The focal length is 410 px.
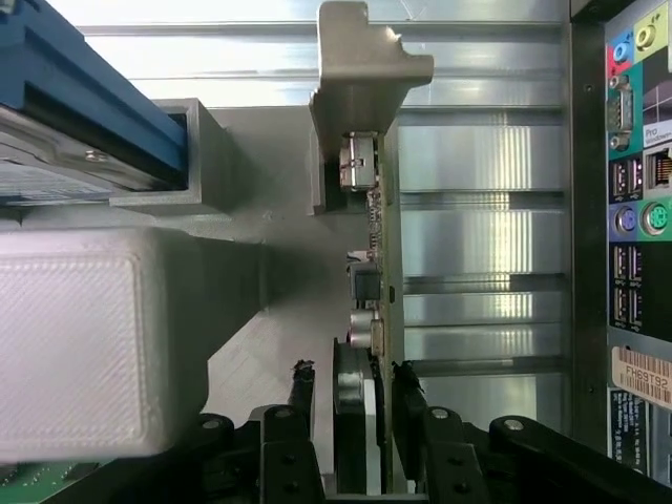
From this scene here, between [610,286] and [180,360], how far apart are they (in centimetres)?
18.7

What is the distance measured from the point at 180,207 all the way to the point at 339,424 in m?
0.099

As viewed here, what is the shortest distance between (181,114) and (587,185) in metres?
0.169

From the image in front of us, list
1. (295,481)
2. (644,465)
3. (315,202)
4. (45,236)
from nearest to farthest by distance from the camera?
1. (45,236)
2. (295,481)
3. (315,202)
4. (644,465)

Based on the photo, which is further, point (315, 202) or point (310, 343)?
point (310, 343)

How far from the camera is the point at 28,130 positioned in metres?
0.080

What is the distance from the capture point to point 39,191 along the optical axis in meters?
0.147

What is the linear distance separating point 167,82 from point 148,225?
0.068 m

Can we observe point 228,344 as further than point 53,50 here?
Yes

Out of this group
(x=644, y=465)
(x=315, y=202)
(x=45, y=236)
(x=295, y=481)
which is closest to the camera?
(x=45, y=236)

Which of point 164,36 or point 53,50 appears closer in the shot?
point 53,50

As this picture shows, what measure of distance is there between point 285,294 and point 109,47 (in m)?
0.142

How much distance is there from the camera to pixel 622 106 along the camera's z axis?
0.545ft

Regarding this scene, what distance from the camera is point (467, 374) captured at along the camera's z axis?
198 mm

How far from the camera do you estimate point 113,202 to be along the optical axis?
0.145m

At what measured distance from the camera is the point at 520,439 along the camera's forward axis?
94 millimetres

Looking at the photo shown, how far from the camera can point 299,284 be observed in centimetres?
18.9

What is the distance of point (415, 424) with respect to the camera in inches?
4.24

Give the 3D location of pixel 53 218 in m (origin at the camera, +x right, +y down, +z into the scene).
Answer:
(-0.126, -0.017, 0.183)

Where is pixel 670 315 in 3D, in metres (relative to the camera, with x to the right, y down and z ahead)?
(0.122, 0.021, 0.148)

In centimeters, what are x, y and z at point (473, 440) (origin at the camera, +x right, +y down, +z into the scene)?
(3.4, 4.5, 10.0)

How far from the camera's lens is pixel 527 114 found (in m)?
0.195

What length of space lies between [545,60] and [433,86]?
0.055 m
